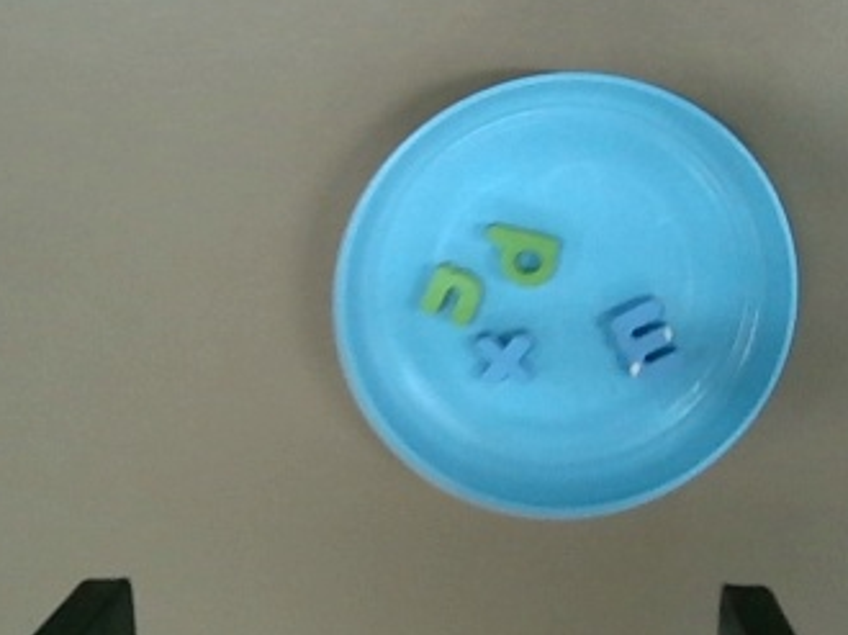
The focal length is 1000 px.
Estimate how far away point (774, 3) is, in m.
0.429
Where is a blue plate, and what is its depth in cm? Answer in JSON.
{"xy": [564, 291], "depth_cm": 45.3}
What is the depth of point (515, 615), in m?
0.502
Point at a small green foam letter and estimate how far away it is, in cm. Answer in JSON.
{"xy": [528, 253], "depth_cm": 44.5}
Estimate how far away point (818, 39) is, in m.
0.434
